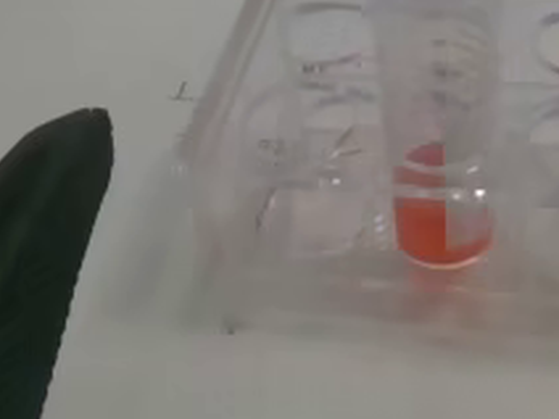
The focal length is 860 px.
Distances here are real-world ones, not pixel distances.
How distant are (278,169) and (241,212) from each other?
4.2 cm

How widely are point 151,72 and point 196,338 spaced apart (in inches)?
5.30

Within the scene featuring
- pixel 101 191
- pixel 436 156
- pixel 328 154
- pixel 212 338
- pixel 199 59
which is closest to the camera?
pixel 101 191

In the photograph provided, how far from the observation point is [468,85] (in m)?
0.205

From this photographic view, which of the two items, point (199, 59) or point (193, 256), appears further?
point (199, 59)

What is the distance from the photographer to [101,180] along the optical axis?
11.8cm

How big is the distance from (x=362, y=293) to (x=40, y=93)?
17.0 centimetres

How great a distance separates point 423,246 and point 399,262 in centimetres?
3.1

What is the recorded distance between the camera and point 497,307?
0.256 metres

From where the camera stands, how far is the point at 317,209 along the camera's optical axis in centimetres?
27.0

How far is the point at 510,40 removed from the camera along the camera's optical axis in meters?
0.239

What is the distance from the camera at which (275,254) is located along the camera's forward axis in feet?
0.914

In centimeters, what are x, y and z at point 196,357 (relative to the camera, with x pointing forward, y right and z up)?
(26.3, -2.4, -4.4)

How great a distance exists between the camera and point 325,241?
269 mm

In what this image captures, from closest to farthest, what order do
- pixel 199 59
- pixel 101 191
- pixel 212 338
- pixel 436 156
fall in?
pixel 101 191 → pixel 436 156 → pixel 212 338 → pixel 199 59

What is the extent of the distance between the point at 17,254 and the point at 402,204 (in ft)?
0.502

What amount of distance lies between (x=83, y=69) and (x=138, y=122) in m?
0.046

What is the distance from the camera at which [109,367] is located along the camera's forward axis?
26.5 centimetres

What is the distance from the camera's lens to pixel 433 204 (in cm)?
22.9

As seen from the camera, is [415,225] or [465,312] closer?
[415,225]

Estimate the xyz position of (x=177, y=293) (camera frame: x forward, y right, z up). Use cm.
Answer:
(27.9, -3.2, -2.7)

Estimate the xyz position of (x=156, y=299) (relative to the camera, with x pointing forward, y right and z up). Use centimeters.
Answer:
(28.0, -3.9, -2.9)

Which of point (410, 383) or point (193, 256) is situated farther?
point (193, 256)
